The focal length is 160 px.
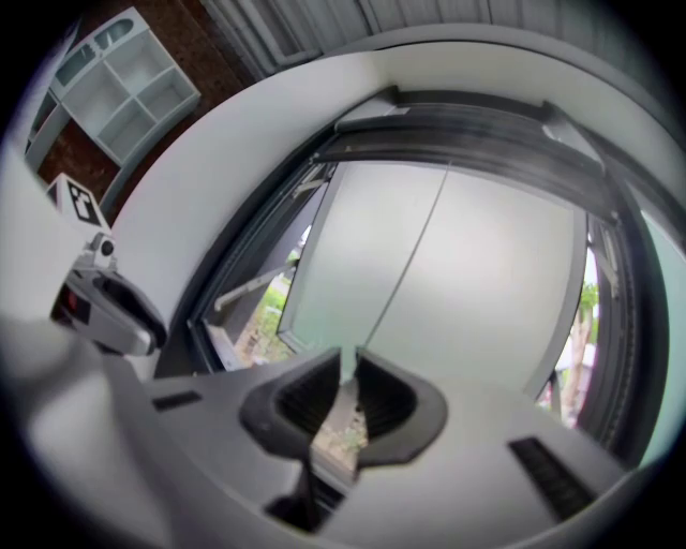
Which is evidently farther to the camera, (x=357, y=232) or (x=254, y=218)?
(x=357, y=232)

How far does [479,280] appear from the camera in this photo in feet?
1.087

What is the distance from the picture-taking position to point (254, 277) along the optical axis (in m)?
0.473

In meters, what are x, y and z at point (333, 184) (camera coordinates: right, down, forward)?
(-0.047, -0.310, 0.551)

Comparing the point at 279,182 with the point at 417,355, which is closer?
the point at 417,355

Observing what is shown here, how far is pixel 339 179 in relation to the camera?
561mm

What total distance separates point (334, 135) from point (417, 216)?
0.414 m

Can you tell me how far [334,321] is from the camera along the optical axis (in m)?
0.508

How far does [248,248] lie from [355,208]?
0.360 m

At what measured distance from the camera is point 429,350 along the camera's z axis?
0.362 metres

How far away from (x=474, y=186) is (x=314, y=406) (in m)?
0.569

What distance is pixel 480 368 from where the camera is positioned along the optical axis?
29.1 centimetres

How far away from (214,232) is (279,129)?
367 mm

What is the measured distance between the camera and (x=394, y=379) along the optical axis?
68 mm

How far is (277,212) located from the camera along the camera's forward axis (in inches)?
16.86

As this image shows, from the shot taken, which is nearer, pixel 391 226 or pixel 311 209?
pixel 391 226

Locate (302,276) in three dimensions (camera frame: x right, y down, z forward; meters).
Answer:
(-0.163, 0.025, 0.586)

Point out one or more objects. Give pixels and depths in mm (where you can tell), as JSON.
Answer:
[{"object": "roller blind", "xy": [472, 247], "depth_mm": 350}, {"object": "thin pull cord", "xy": [414, 252]}]
